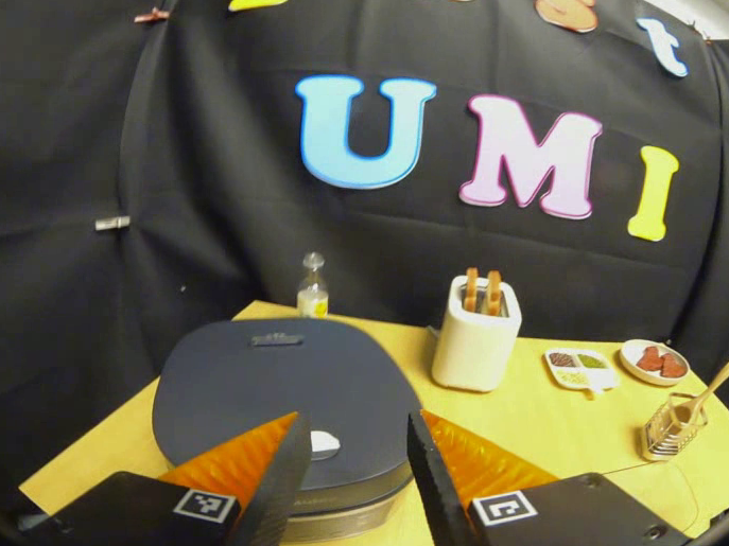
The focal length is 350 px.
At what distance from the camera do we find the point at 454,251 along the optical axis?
32.31 inches

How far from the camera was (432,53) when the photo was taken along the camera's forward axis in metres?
0.662

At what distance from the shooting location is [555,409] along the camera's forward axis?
0.486m

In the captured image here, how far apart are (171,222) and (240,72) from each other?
1.649 feet

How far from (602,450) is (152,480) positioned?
1.888 ft

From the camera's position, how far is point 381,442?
0.705 ft

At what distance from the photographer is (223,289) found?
92.4 centimetres

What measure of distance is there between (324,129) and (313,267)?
39.0cm

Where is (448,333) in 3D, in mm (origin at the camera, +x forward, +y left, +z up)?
(553, -139, -115)

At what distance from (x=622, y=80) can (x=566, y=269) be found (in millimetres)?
653

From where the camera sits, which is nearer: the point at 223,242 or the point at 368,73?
the point at 368,73

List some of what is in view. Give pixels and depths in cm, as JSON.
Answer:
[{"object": "rice cooker", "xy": [283, 384], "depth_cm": 27.3}]

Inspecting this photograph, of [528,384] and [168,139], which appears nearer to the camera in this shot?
[528,384]

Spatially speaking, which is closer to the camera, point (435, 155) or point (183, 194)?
point (435, 155)

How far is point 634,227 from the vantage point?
724 millimetres

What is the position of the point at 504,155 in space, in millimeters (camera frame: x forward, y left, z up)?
(728, -333, 318)

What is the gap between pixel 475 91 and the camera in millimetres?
682

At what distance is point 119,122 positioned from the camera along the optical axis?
0.683m
